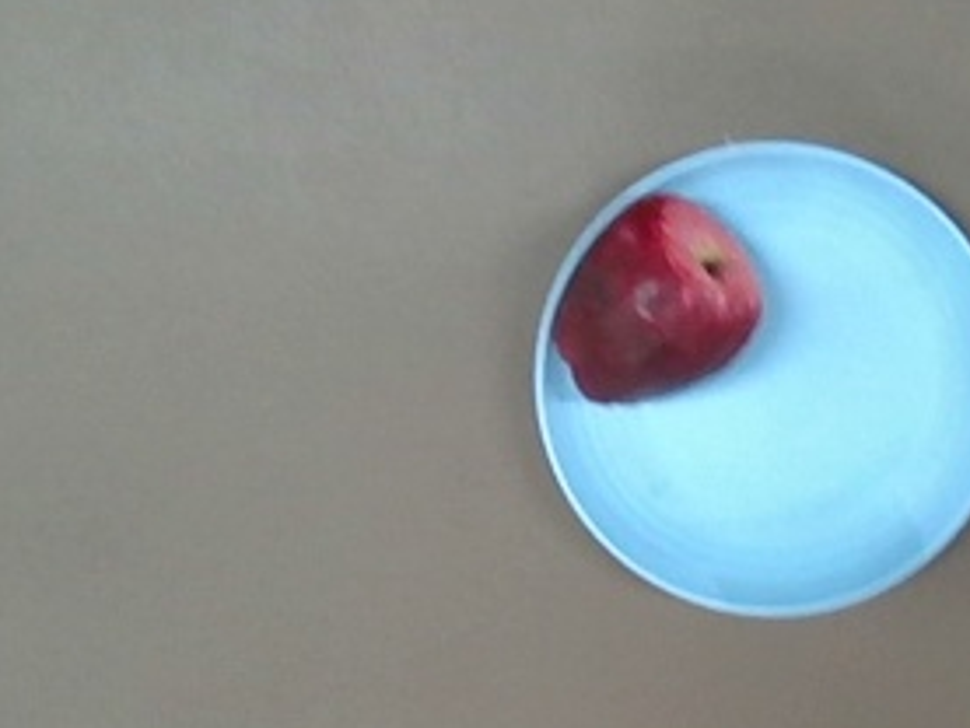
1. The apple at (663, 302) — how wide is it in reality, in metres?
It's about 0.085 metres across.
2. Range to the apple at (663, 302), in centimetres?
Maybe 52.4 centimetres.
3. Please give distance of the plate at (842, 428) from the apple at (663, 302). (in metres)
I'd say 0.110 metres.
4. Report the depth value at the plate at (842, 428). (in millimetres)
Around 589 millimetres.
